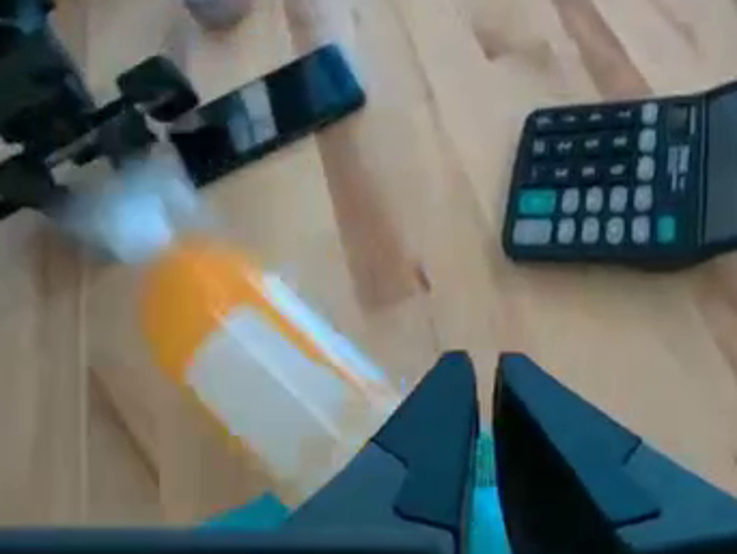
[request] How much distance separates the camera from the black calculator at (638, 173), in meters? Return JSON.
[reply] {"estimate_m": 0.410}
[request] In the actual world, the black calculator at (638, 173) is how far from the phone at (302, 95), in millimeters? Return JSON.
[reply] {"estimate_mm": 263}
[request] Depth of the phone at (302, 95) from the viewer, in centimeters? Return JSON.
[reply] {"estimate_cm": 53.4}
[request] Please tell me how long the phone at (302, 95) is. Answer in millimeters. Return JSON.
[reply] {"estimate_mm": 144}
